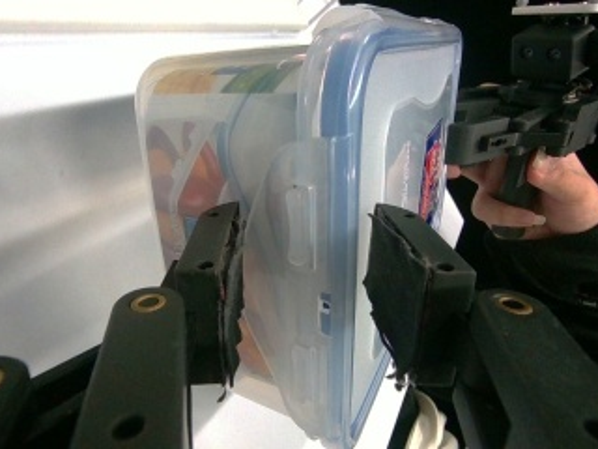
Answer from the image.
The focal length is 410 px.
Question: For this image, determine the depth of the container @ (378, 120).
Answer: Approx. 5.2 in

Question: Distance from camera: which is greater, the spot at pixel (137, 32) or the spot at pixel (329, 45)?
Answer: The spot at pixel (137, 32)

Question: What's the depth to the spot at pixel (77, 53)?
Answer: Approx. 7.3 in

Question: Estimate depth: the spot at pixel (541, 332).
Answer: Approx. 2.6 in

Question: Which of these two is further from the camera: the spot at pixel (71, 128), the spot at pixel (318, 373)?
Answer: The spot at pixel (71, 128)

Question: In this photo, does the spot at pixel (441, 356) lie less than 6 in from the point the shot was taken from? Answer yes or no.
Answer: Yes

